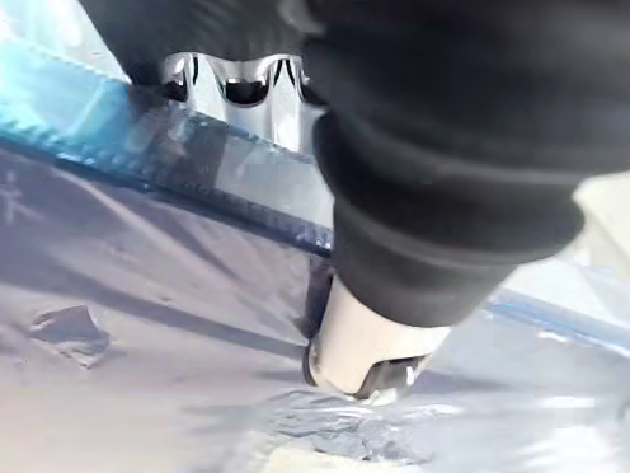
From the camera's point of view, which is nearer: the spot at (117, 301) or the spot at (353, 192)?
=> The spot at (353, 192) is closest.
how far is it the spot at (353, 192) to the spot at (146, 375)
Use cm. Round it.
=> Somewhere around 8 centimeters.
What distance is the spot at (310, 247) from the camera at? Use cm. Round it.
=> I'd say 8 centimeters.
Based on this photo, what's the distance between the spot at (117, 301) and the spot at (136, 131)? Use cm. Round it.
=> Close to 4 centimeters.
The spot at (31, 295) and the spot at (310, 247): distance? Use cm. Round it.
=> Around 7 centimeters, point to point.
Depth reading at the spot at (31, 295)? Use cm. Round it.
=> Looks like 9 centimeters.
